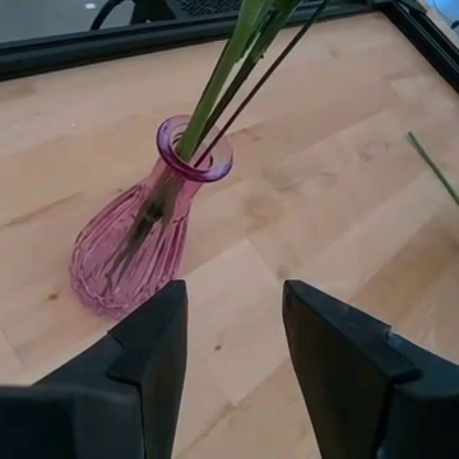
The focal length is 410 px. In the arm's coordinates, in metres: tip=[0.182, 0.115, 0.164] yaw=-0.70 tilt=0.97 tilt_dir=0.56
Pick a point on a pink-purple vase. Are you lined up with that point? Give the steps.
Pink-purple vase: pixel (128, 249)
Spot straight below the gripper: (96, 407)
Error right in the image ≈ -0.006 m, after correcting for the viewing angle (in raw pixels, the point is right of the landing spot)
Error up in the image ≈ 0.074 m
Image right, in the arm's axes = (cos(yaw), sin(yaw)) = (cos(-0.70), sin(-0.70)) = (0.765, -0.644)
Image up, in the arm's axes = (-sin(yaw), cos(yaw)) = (0.644, 0.765)
Move = error right × image right + error up × image up = -0.006 × (0.765, -0.644) + 0.074 × (0.644, 0.765) = (0.043, 0.060) m
New position = tip + move = (0.182, 0.115) + (0.043, 0.060) = (0.225, 0.175) m
Distance to move = √(0.043² + 0.060²) = 0.074 m
Lined up (within 0.02 m)? 0.074 ≥ 0.02, so no
